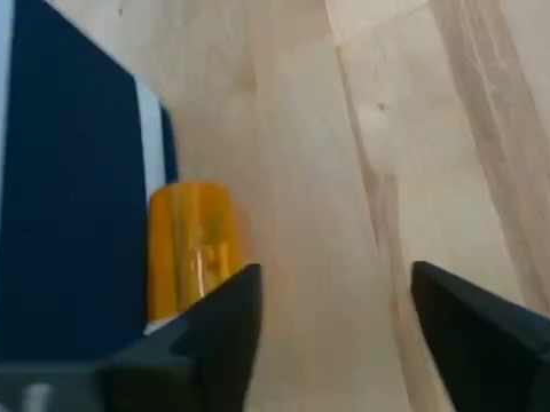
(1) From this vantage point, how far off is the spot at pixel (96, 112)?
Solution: 17.4 cm
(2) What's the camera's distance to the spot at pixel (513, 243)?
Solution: 13.5 cm
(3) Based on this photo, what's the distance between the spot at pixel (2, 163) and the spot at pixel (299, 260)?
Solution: 12.0 cm
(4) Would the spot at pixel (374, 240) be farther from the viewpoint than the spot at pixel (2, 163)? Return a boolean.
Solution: true
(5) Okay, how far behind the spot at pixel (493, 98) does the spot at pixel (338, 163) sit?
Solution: 2.8 cm
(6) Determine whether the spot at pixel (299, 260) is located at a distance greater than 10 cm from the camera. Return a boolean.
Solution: true
